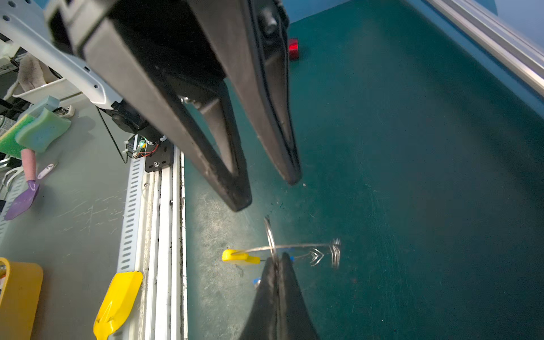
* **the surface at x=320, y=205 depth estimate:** 36 cm
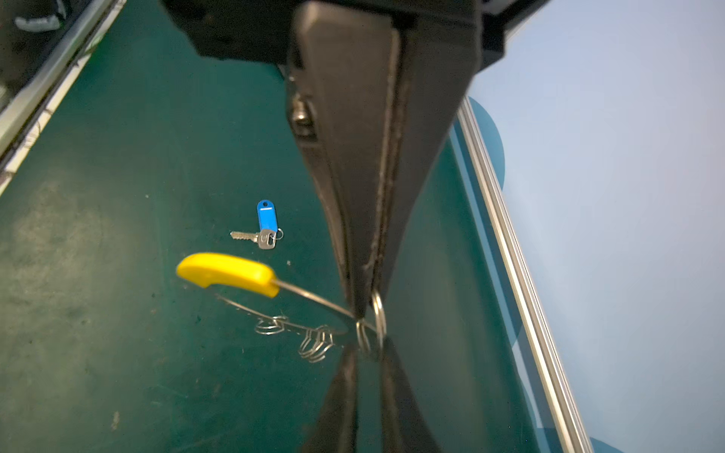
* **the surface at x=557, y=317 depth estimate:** 47 cm
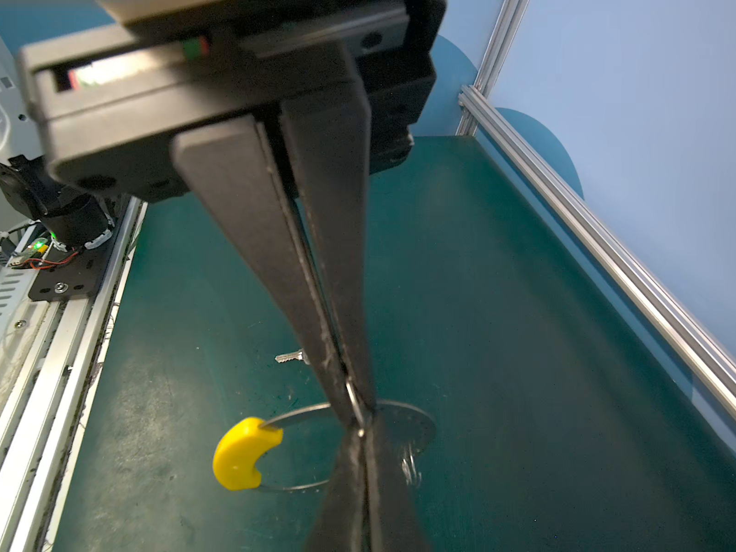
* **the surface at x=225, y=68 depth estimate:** 6 cm
